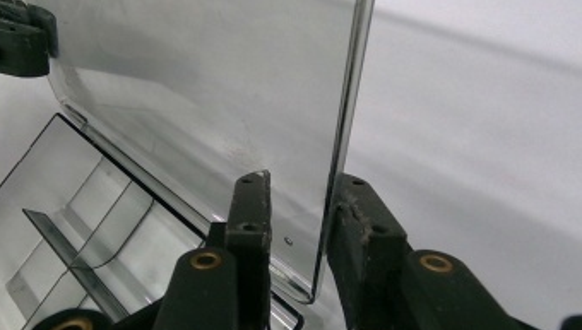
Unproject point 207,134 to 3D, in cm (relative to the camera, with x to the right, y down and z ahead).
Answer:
(-2.8, -1.0, 12.3)

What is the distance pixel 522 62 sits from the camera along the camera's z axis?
18.2 cm

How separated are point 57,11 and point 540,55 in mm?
222

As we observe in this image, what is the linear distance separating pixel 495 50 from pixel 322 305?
0.480 ft

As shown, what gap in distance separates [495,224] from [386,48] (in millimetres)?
105

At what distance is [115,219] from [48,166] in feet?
0.17

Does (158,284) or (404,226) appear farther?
(158,284)

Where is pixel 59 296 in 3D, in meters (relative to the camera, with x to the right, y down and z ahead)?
(-0.125, 0.071, 0.188)

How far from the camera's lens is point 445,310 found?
56 mm

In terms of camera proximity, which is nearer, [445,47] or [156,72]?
[156,72]

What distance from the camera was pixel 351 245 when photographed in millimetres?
80

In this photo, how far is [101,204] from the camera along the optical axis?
0.23 meters

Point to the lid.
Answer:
(199,72)

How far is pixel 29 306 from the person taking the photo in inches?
8.41

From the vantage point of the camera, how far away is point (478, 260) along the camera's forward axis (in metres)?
0.16

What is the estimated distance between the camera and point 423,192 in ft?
0.57

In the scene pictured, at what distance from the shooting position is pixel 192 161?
0.15 metres

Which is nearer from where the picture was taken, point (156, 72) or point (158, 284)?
point (156, 72)
